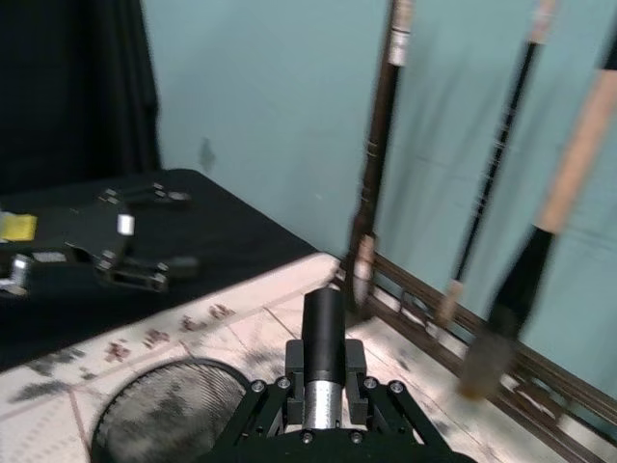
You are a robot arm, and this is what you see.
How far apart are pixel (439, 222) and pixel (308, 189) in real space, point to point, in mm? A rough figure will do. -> about 193 mm
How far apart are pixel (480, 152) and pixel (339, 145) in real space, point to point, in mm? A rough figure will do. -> about 168 mm
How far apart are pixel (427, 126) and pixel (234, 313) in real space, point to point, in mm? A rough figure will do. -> about 275 mm
